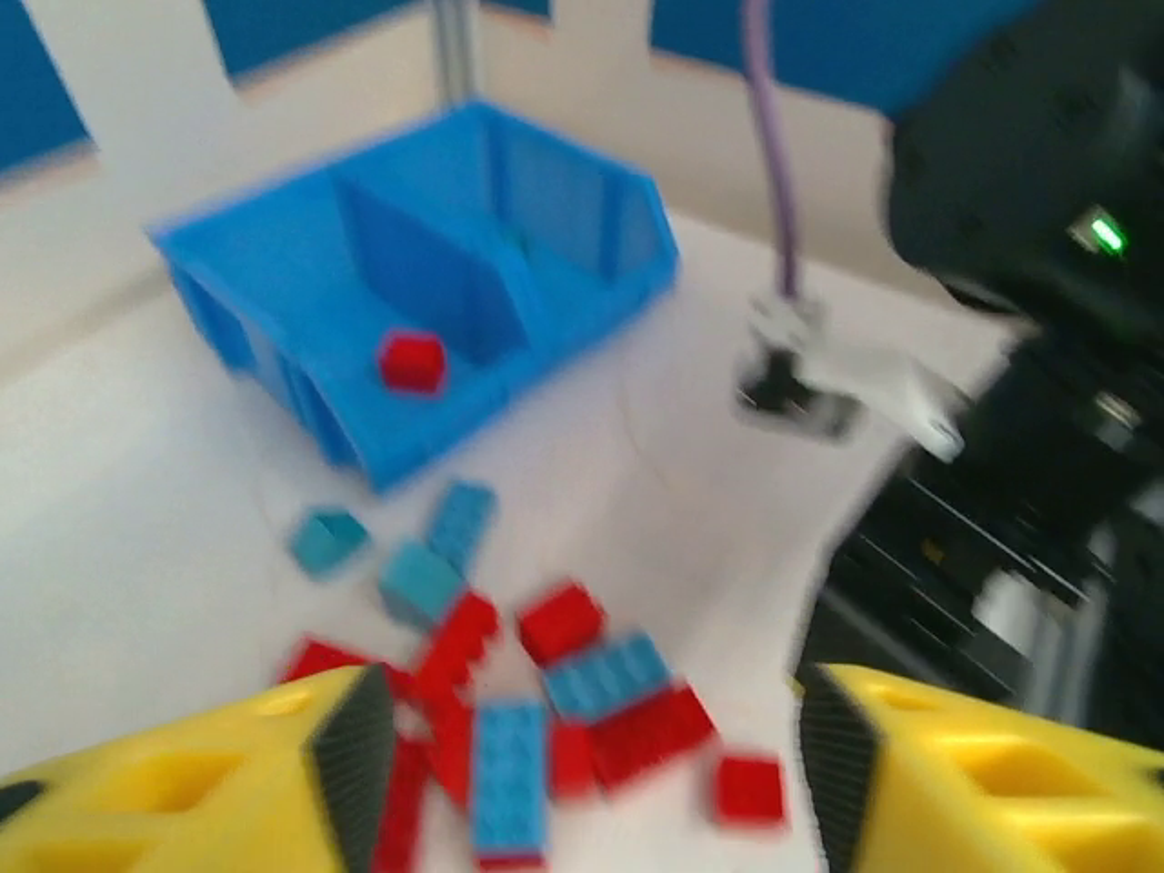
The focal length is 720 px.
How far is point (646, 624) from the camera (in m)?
0.425
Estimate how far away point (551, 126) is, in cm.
80.2
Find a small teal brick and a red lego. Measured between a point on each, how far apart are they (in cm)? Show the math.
Small teal brick: at (615, 673), depth ≈ 38.5 cm
Red lego: at (564, 622), depth ≈ 39.1 cm
Offset across the image ≈ 3.8 cm
Depth offset = 39.1 - 38.5 = 0.6 cm
Straight-line distance = √(offset across the image² + depth offset²) = √(3.8² + 0.6²) = 3.8 cm
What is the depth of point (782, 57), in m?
0.624
